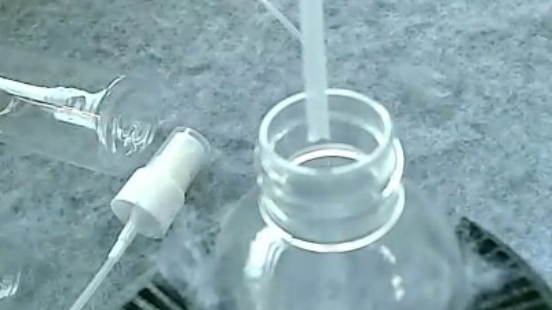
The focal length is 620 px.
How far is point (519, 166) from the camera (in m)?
0.23
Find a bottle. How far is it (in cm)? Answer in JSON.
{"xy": [342, 274], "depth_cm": 10.1}
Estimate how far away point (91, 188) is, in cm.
25.0
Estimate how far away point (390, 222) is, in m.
0.10
